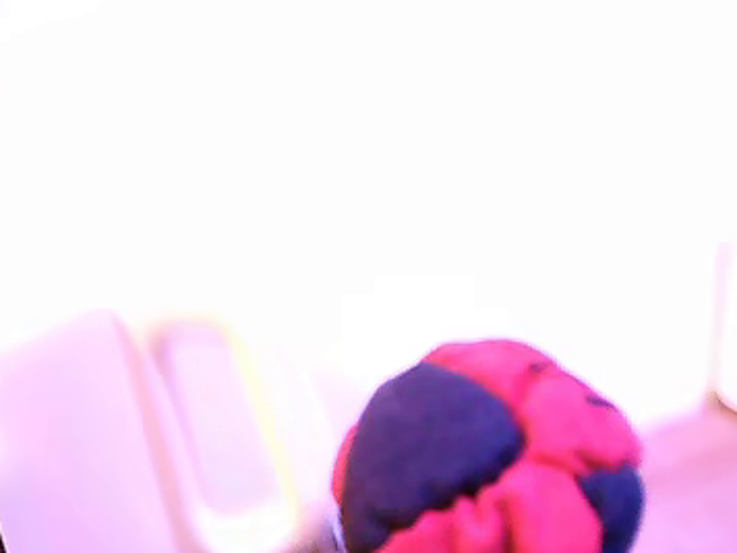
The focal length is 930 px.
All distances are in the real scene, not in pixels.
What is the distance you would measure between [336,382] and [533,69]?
0.228 m

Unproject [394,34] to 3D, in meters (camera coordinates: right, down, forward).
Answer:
(0.015, -0.135, 0.537)

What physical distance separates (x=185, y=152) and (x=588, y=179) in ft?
0.879

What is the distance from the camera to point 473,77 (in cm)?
56.4

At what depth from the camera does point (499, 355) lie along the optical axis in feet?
0.355

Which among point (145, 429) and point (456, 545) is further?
point (145, 429)

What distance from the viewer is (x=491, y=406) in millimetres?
100

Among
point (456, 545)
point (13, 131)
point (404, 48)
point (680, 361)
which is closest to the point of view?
point (456, 545)

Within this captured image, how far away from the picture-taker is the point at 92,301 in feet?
1.214

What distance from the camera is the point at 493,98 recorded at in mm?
574

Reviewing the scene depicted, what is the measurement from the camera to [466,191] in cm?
58.4

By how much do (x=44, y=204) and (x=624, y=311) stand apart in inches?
15.56

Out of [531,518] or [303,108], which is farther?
[303,108]

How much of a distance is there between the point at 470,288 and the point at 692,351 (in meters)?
0.212

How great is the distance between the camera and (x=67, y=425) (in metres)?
0.363

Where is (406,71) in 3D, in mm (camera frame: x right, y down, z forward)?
(22, -117, 546)

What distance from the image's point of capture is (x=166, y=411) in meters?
0.399

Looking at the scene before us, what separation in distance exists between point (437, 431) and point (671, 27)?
577mm

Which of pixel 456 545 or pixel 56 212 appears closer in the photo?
pixel 456 545

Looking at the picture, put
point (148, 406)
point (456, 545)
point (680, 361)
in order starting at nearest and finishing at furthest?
1. point (456, 545)
2. point (148, 406)
3. point (680, 361)

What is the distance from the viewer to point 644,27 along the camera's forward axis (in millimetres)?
605

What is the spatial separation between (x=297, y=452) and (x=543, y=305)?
0.279 m

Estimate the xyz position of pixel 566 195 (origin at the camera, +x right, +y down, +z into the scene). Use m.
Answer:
(0.131, -0.053, 0.616)
